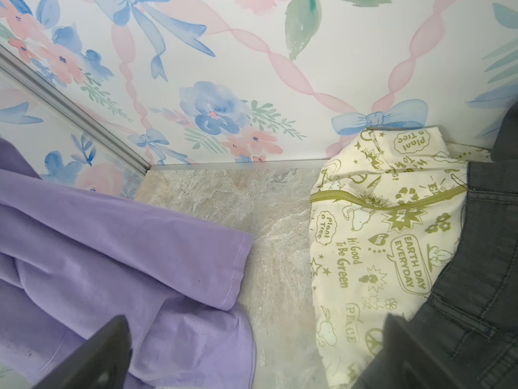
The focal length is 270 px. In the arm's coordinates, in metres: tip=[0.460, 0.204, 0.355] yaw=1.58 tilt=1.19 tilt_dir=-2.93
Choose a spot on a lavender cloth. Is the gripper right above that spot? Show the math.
Lavender cloth: pixel (27, 257)
Spot straight below the gripper: (369, 379)
Offset right in the picture ≈ -0.332 m
Offset up in the picture ≈ 0.113 m
Picture right, in the arm's axes = (cos(yaw), sin(yaw)) = (cos(1.58), sin(1.58)) = (-0.009, 1.000)
Picture up, in the arm's axes = (-sin(yaw), cos(yaw)) = (-1.000, -0.009)
Move = offset right × picture right + offset up × picture up = -0.332 × (-0.009, 1.000) + 0.113 × (-1.000, -0.009) = (-0.110, -0.333) m
New position = tip + move = (0.460, 0.204) + (-0.110, -0.333) = (0.350, -0.129) m
Distance to move = √((-0.110)² + (-0.333)²) = 0.351 m
Lined up (within 0.02 m)? 0.351 ≥ 0.02, so no
